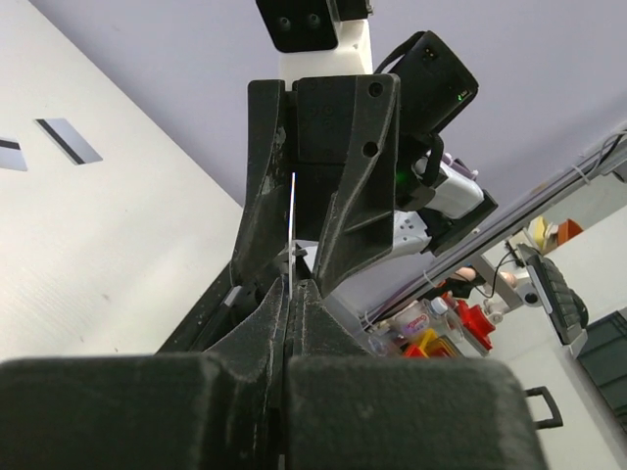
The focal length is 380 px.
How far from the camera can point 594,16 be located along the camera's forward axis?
589 mm

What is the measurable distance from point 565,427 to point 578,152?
1987mm

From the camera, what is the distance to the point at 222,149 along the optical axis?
0.79m

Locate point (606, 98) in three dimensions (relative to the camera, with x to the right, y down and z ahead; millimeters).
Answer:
(482, -234, 629)

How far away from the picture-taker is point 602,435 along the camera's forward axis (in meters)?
1.89

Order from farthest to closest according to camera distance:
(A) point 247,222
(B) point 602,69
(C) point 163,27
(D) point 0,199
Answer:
(C) point 163,27 > (B) point 602,69 > (D) point 0,199 > (A) point 247,222

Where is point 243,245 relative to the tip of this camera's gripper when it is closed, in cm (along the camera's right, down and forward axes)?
(-2.9, -1.6, 4.0)

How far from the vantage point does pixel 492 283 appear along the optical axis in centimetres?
79.3

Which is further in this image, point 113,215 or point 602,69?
point 602,69

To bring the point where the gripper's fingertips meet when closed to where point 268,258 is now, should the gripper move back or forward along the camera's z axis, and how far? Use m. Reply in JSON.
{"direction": "forward", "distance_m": 0.066}

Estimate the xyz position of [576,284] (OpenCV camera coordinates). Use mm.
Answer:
(1836, 315, 2675)

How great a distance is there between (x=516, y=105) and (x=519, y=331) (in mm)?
2432

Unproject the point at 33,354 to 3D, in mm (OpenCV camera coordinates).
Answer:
(-264, 108, 354)

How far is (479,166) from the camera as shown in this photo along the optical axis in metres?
0.71

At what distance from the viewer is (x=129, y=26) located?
71.6 cm

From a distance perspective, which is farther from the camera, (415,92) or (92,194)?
(92,194)

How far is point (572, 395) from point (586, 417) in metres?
0.14

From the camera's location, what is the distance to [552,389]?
2.23 m

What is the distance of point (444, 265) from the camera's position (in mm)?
772

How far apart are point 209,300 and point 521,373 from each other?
2.48 m

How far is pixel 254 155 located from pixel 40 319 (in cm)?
31.5

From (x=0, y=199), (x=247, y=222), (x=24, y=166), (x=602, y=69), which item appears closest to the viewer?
(x=247, y=222)

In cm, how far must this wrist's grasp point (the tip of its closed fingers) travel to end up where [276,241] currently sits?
7.9

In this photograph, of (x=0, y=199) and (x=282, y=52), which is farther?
(x=0, y=199)

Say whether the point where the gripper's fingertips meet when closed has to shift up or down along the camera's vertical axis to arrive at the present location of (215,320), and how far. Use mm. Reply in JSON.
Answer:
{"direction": "down", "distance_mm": 97}

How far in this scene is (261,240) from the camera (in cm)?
20.3

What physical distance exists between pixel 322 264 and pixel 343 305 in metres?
0.69
